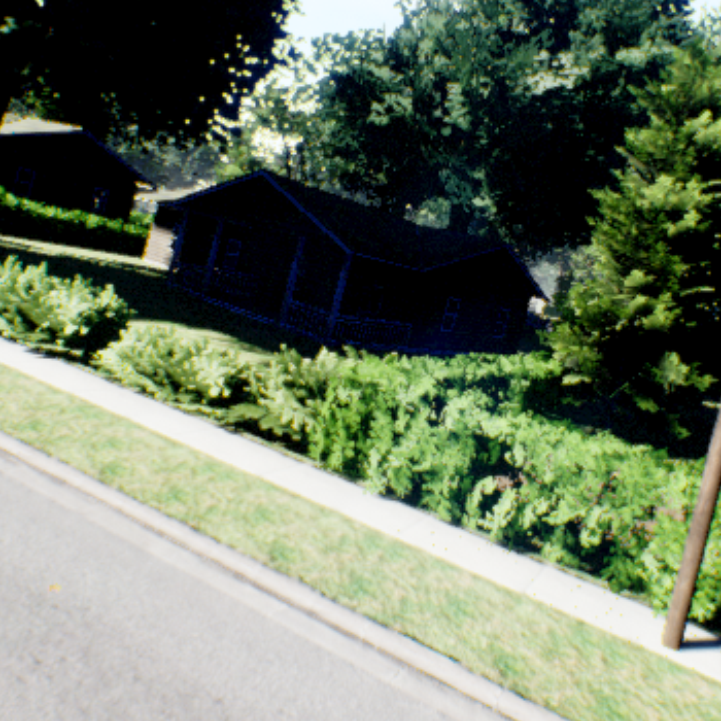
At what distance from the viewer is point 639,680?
21.6 feet

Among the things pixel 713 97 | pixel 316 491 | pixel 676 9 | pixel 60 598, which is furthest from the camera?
pixel 676 9

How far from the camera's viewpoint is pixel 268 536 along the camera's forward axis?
8.06 metres

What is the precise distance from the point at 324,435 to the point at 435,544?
10.1 ft

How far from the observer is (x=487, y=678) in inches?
242

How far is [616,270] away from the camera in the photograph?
756 inches

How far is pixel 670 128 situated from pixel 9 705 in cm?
1886

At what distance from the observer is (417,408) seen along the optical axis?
9.87m

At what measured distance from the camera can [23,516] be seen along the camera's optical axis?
7.67 m

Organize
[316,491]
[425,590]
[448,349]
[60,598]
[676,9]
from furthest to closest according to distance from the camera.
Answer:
[676,9]
[448,349]
[316,491]
[425,590]
[60,598]

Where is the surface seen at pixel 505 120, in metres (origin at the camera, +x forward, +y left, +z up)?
(31.93, -7.51, 12.40)

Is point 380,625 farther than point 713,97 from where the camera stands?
No

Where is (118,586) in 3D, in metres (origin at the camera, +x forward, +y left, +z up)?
(6.72, 2.13, -1.99)

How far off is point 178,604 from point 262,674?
1185mm

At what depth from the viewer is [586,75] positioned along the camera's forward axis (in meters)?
31.7

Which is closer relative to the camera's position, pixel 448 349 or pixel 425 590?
pixel 425 590

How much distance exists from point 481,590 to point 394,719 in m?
2.47

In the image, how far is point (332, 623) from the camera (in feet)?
22.2

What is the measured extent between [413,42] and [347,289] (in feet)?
58.1

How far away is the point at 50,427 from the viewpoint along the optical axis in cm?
1003

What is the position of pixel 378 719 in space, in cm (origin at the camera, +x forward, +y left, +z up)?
(557, -19, -275)

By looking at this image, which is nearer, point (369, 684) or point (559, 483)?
point (369, 684)

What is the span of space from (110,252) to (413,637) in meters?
39.0
